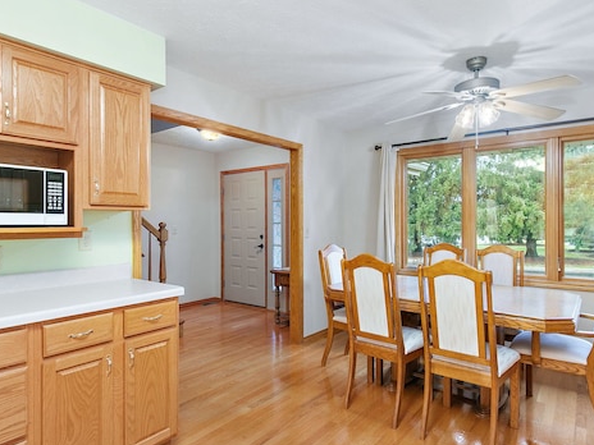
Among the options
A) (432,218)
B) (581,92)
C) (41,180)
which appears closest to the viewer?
(41,180)

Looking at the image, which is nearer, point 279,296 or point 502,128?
point 502,128

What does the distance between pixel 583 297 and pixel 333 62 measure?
2.91m

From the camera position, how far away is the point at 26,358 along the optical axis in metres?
1.65

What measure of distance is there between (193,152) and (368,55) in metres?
3.90

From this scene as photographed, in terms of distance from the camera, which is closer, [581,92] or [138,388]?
[138,388]

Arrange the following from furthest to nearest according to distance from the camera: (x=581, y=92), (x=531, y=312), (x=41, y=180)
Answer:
(x=581, y=92)
(x=531, y=312)
(x=41, y=180)

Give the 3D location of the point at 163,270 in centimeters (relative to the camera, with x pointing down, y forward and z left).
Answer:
(54, 454, 152)

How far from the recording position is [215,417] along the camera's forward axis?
102 inches

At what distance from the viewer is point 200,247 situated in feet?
20.2

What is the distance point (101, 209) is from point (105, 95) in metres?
0.62

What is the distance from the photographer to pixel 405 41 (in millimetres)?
2507

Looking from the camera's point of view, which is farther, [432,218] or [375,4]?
[432,218]

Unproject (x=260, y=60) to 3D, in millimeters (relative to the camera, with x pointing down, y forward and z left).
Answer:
(-1145, 2817, 257)

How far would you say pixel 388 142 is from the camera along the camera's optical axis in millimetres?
4512

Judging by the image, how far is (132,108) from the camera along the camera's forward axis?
2309mm

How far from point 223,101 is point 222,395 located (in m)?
2.32

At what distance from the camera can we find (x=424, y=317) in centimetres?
239

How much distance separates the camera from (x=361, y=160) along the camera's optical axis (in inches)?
190

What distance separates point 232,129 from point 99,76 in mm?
1344

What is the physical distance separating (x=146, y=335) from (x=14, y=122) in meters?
1.20

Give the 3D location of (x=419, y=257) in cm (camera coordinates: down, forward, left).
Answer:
(40, 456, -140)

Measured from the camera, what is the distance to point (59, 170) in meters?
2.03
